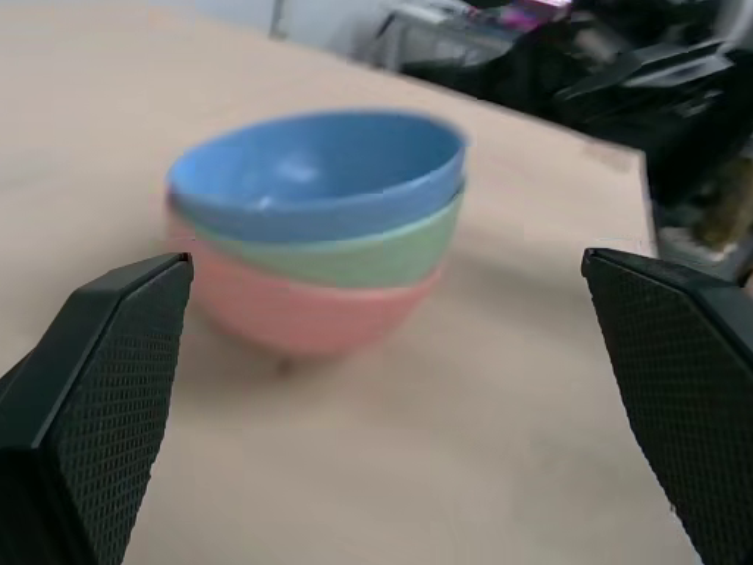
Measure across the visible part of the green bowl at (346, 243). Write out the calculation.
Actual size ≈ 9.7 cm
Endpoints: (225, 253), (450, 236)
Size in the image = √((450 - 225)² + (253 - 236)²) = 226 px
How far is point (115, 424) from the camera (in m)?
0.069
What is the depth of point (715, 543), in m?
0.068
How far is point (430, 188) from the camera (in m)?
0.228
